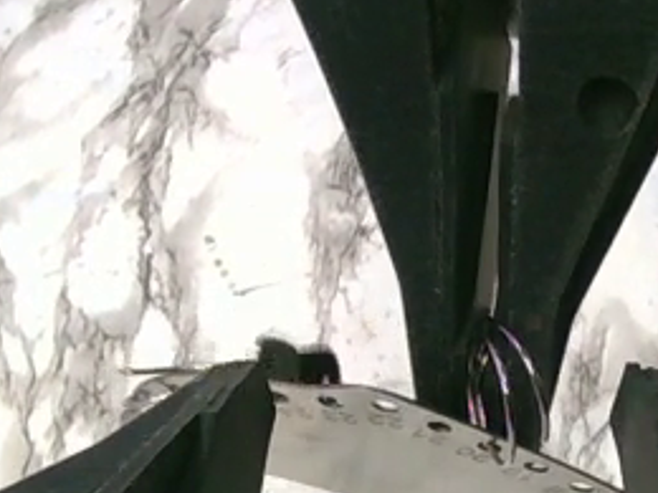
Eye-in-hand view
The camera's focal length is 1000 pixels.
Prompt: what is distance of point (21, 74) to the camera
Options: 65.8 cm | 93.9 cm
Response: 65.8 cm

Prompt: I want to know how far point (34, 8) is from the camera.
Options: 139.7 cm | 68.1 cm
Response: 68.1 cm

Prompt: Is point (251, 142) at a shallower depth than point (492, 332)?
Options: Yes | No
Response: No

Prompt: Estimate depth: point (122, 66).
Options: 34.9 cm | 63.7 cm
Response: 63.7 cm

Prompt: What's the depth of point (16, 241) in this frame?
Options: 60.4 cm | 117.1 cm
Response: 60.4 cm

